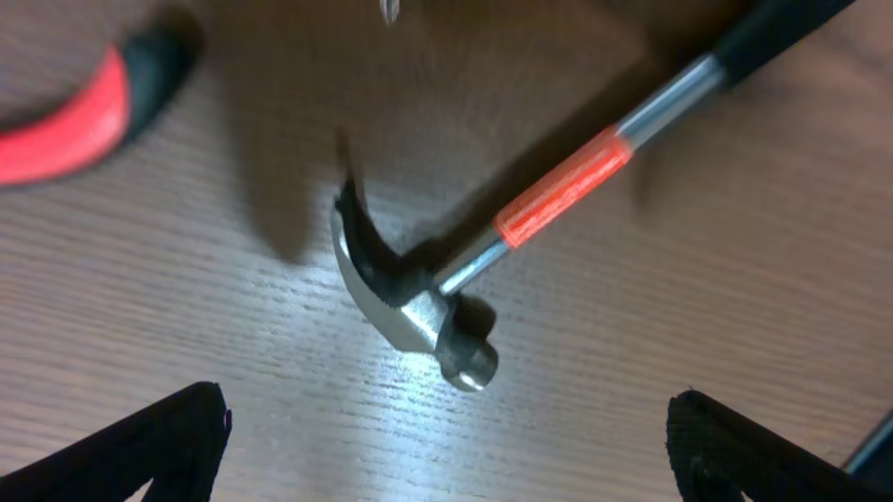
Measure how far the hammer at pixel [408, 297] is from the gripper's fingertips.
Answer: About 3.2 centimeters.
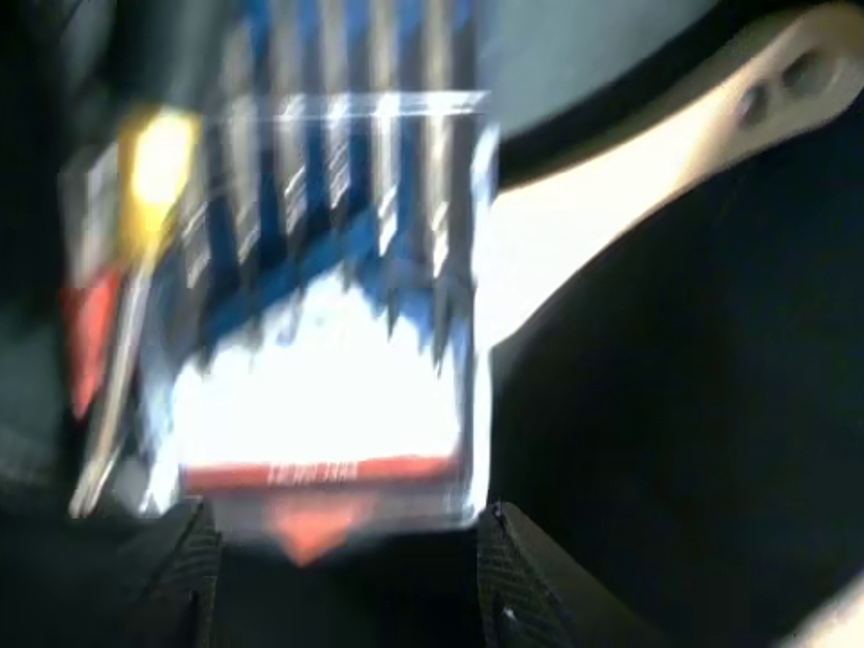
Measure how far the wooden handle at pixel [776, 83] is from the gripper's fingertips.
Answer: About 13.2 centimeters.
